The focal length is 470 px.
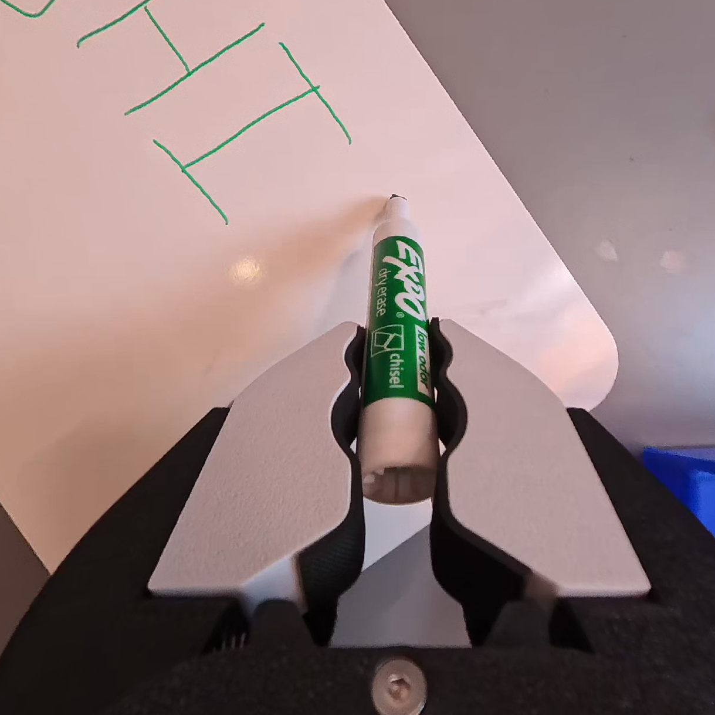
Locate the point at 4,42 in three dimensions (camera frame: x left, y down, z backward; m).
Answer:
(0.132, -0.119, -0.193)

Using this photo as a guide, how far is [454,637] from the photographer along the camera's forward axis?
184 mm

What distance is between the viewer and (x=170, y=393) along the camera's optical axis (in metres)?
0.190

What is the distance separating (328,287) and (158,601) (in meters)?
0.135

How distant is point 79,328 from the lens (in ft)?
0.631

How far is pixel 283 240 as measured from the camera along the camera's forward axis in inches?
7.33

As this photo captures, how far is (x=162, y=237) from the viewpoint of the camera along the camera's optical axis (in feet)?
0.622

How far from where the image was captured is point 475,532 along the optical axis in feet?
0.224

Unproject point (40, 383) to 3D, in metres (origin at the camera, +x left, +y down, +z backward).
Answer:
(0.120, 0.010, -0.194)

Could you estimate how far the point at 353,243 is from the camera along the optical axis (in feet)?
0.604

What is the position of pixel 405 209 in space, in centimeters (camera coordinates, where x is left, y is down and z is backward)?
(-1.8, -5.3, -16.7)

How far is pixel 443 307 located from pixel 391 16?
11.4 centimetres

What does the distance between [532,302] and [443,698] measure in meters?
0.155

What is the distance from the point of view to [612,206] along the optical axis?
177mm

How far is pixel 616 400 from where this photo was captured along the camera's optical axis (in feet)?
0.584

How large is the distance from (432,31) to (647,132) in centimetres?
9.3
